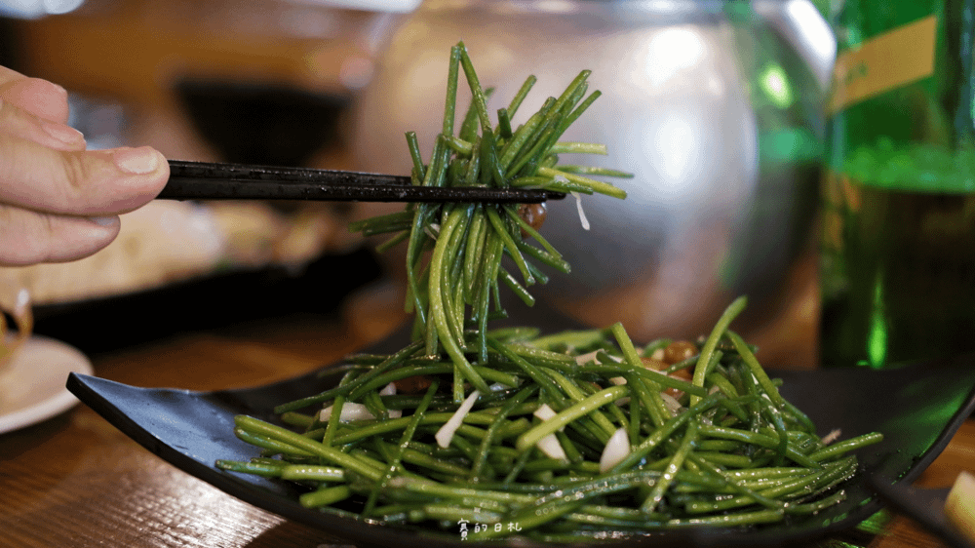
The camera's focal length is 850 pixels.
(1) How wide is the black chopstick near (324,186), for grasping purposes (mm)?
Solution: 7 mm
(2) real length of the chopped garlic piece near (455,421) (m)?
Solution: 0.018 m
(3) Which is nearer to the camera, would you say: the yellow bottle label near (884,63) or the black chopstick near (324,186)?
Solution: the black chopstick
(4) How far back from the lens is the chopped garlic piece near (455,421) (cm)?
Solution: 23.2 cm
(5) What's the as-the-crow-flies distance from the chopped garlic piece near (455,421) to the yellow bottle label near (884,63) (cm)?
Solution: 22.9 cm
